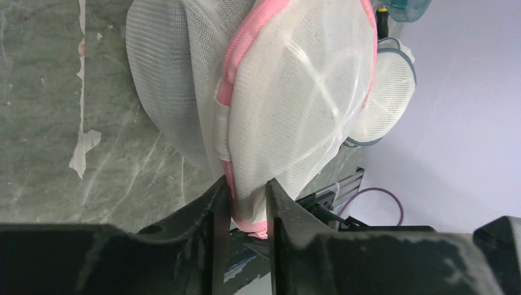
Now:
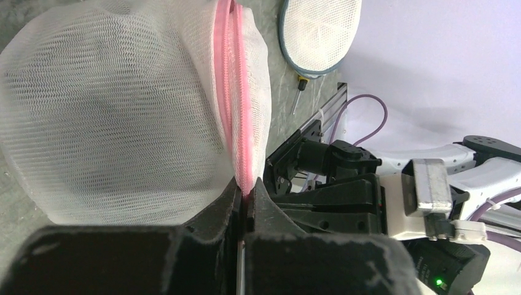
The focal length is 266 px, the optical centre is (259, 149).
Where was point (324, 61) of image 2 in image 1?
[362, 134]
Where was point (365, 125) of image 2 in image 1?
[372, 217]
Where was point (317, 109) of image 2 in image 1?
[335, 181]
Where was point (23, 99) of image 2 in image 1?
out of view
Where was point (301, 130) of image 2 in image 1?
[316, 195]
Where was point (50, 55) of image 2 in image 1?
out of view
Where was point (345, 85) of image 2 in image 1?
[362, 170]
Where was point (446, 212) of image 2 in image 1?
out of view
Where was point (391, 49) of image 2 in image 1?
[417, 150]
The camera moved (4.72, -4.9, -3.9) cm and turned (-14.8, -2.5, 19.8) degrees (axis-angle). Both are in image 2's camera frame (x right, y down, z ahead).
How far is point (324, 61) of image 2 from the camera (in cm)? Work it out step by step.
Match in image 1: (362, 134)
Lens distortion: small
Corrected for the turn = (362, 134) rotated by (14.8, 2.5, -19.8) degrees = (358, 23)
Shift in y = 23 − 61 = -38 px
Pixels from centre = 23 − 149 = -126 px
Depth = (focal length × move down − pixels from centre × move ahead) / shift = (266 × (-4.9) − (-126) × (-3.9)) / (-38) = (-1303.4 − 491.4) / (-38) = -1794.8 / (-38) = 47.2 cm
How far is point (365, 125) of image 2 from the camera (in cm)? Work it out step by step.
Match in image 1: (372, 217)
Lens distortion: small
Corrected for the turn = (372, 217) rotated by (14.8, 2.5, -19.8) degrees = (389, 105)
Shift in x = 389 − 365 = 24 px
Pixels from centre = 389 − 259 = 130 px
Depth = (focal length × move right − pixels from centre × move ahead) / shift = (266 × 4.72 − 130 × (-3.9)) / 24 = (1255.52 − (-507)) / 24 = 1762.52 / 24 = 73.4 cm
